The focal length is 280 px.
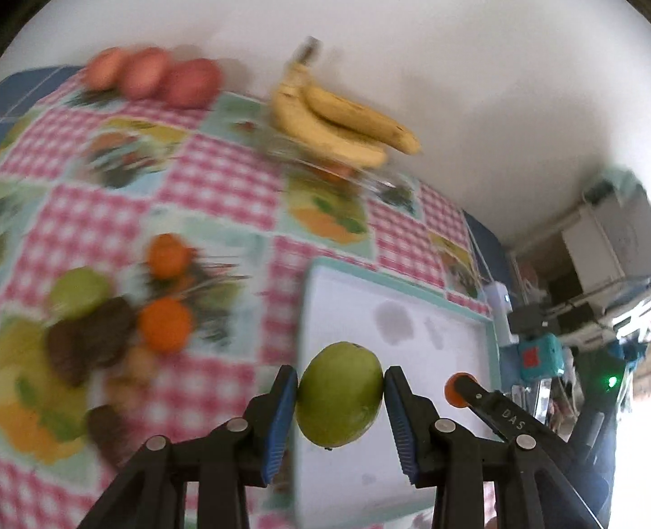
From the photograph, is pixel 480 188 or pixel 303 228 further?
pixel 480 188

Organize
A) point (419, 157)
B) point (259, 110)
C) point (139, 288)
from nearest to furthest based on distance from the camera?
1. point (139, 288)
2. point (259, 110)
3. point (419, 157)

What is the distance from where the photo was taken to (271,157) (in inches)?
12.77

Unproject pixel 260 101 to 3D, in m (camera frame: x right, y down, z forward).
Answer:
(-0.102, -0.257, 0.373)

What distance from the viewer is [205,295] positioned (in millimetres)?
210

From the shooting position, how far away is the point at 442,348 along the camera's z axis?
31.1 centimetres

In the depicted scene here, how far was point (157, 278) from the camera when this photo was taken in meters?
0.18

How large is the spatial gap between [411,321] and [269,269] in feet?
0.56

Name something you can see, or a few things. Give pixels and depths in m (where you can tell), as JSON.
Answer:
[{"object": "clear dish", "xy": [369, 176]}, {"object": "orange", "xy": [451, 392], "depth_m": 0.225}, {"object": "green fruit", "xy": [80, 291]}, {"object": "green apple", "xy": [339, 395], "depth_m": 0.102}]

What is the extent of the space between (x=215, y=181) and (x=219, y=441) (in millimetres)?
253

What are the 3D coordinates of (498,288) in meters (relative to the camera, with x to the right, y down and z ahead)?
(0.308, 0.036, 0.428)

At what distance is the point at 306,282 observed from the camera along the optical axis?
0.768ft

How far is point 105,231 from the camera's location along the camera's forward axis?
7.25 inches

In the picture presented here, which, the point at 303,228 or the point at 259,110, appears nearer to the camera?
the point at 303,228

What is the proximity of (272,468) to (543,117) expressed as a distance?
0.61 metres

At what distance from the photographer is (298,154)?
0.934ft

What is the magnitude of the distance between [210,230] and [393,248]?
0.22 meters

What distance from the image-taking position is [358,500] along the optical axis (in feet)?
0.58
